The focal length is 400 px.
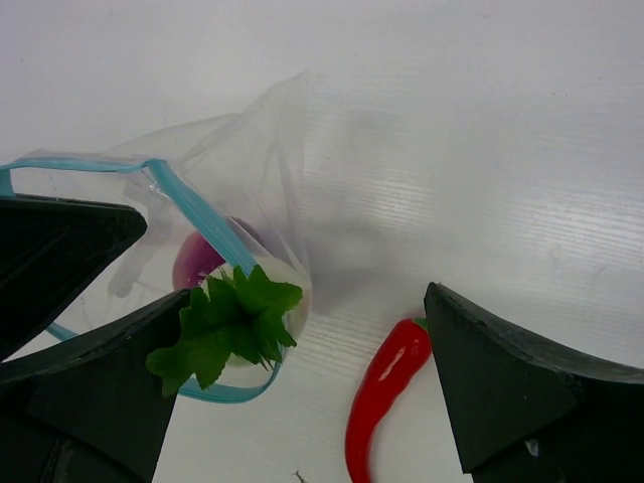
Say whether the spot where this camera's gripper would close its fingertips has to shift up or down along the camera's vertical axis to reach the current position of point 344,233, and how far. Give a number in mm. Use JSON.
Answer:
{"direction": "up", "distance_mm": 27}

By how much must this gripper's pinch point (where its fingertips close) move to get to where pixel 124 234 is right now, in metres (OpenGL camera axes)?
(-0.091, 0.024, -0.041)

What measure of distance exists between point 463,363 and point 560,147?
0.21 meters

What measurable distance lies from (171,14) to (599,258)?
0.41 meters

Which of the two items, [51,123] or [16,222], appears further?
[51,123]

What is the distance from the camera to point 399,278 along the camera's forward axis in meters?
0.30

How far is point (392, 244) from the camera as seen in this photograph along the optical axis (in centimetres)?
30.0

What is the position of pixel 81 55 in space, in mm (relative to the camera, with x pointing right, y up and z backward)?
(-255, 198, -412)

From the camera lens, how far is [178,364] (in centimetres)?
12.3

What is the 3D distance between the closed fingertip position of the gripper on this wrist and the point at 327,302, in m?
0.17

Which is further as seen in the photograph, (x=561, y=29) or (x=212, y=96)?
(x=212, y=96)

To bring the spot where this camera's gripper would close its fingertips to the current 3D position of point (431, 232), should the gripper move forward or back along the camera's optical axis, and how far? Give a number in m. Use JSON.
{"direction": "forward", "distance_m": 0.140}

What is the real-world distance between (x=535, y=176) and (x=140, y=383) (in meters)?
0.26

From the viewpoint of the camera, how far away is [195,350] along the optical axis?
0.415 ft

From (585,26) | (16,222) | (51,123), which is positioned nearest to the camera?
(16,222)

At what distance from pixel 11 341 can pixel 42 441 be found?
0.11 metres

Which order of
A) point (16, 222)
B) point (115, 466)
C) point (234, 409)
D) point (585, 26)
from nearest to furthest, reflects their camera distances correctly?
point (115, 466)
point (16, 222)
point (585, 26)
point (234, 409)

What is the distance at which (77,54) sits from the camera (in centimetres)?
41.3

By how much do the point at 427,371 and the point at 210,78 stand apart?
1.007ft

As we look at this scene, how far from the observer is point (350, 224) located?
311 mm

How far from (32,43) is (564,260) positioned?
563 millimetres

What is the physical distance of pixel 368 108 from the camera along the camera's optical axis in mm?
305

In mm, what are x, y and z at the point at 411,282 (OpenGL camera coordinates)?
(64, -28, -295)

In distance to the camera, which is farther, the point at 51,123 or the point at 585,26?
the point at 51,123

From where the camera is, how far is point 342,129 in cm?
31.2

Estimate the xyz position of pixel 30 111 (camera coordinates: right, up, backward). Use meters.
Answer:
(-0.327, 0.149, -0.438)

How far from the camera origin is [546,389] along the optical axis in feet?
0.23
